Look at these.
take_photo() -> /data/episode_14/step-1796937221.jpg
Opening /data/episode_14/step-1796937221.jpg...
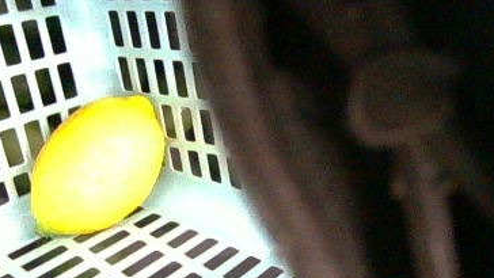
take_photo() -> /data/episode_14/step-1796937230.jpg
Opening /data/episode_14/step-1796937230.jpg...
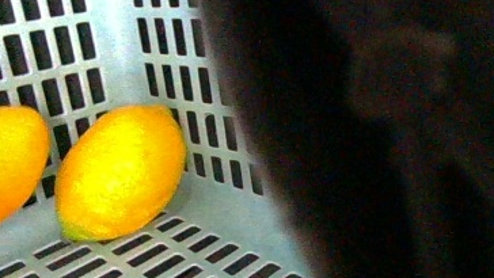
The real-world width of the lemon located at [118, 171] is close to 7.1 cm.
